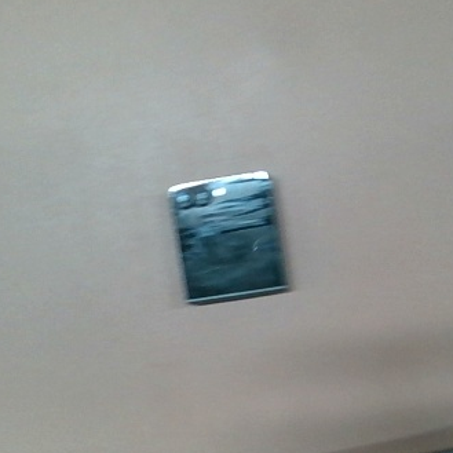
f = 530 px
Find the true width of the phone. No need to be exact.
Approximately 3 in.
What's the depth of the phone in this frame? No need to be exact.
The depth is 15 in.
